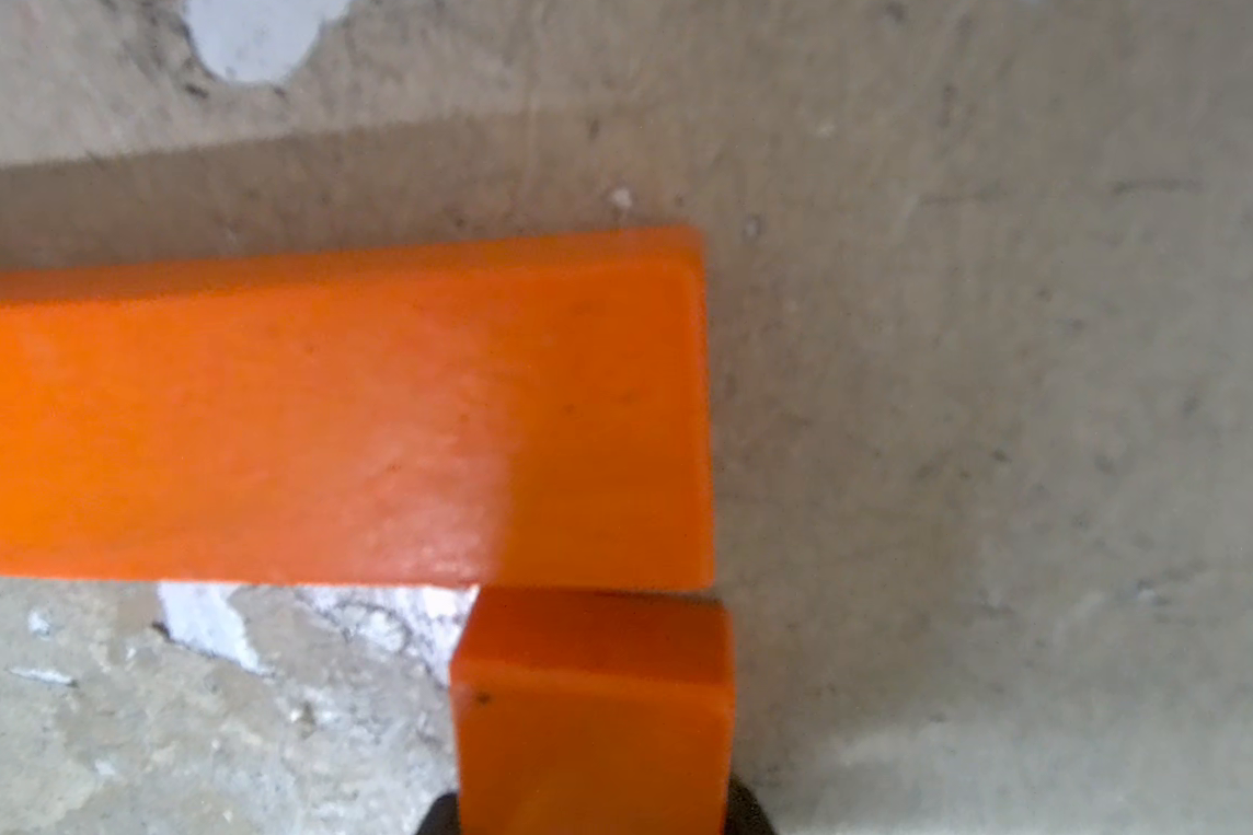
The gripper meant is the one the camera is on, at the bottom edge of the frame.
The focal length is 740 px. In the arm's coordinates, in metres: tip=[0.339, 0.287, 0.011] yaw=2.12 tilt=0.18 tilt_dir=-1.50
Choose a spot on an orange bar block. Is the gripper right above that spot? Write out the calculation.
Orange bar block: pixel (272, 404)
Where the gripper would land: (591, 830)
Error right in the image ≈ -0.026 m
Error up in the image ≈ 0.058 m
Image right, in the arm's axes = (cos(yaw), sin(yaw)) = (cos(2.12), sin(2.12)) = (-0.522, 0.853)
Image up, in the arm's axes = (-sin(yaw), cos(yaw)) = (-0.853, -0.522)
Move = error right × image right + error up × image up = -0.026 × (-0.522, 0.853) + 0.058 × (-0.853, -0.522) = (-0.036, -0.052) m
Target = tip + move = (0.339, 0.287) + (-0.036, -0.052) = (0.303, 0.235) m
Length of the move = √((-0.036)² + (-0.052)²) = 0.063 m
Lined up (within 0.02 m)? 0.063 ≥ 0.02, so no
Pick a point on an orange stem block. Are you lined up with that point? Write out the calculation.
Orange stem block: pixel (595, 721)
Where the gripper would land: (591, 830)
Error right in the image ≈ 0.002 m
Error up in the image ≈ 0.027 m
Image right, in the arm's axes = (cos(yaw), sin(yaw)) = (cos(2.12), sin(2.12)) = (-0.522, 0.853)
Image up, in the arm's axes = (-sin(yaw), cos(yaw)) = (-0.853, -0.522)
Move = error right × image right + error up × image up = 0.002 × (-0.522, 0.853) + 0.027 × (-0.853, -0.522) = (-0.024, -0.012) m
Target = tip + move = (0.339, 0.287) + (-0.024, -0.012) = (0.315, 0.275) m
Length of the move = √((-0.024)² + (-0.012)²) = 0.027 m
Lined up (within 0.02 m)? 0.027 ≥ 0.02, so no
